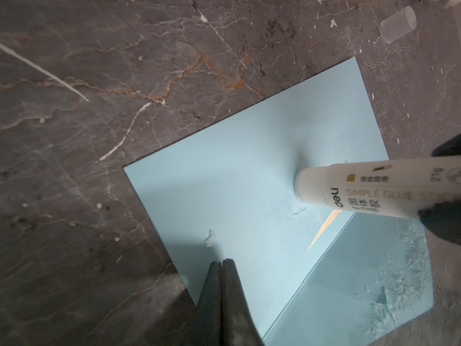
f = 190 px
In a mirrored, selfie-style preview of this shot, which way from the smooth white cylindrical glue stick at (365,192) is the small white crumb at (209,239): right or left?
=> Right.
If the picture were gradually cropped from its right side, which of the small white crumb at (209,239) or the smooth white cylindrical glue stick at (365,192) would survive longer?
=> The small white crumb.
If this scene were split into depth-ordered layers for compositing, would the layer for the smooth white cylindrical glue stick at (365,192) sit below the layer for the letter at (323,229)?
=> No.
